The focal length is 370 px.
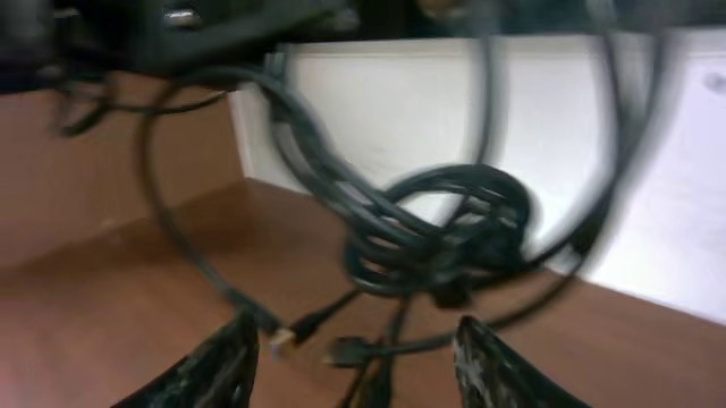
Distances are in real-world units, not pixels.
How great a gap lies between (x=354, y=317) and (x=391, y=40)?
21.66 inches

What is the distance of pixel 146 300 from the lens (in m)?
0.65

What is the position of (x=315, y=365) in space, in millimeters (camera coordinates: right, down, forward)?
(-61, 224, 504)

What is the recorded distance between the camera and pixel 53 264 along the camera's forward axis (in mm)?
764

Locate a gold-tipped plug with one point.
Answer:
[285, 336]

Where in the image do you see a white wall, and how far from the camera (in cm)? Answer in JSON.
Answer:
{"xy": [374, 103], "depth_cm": 77.8}

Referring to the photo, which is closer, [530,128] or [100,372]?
[100,372]

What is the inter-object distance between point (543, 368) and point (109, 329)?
65.3cm

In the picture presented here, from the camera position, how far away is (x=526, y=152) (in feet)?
2.02

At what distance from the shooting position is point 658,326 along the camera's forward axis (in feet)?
1.75

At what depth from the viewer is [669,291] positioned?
0.56 metres

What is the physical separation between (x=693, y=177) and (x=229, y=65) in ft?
1.99

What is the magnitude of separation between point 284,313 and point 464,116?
464 mm

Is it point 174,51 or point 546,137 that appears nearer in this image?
point 174,51

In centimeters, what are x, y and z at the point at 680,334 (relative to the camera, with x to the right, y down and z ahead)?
(45.4, 18.9, 51.7)

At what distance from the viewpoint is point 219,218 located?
926 mm

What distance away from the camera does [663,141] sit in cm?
49.7

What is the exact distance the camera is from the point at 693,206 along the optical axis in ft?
1.65

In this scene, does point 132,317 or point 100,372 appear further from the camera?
point 132,317
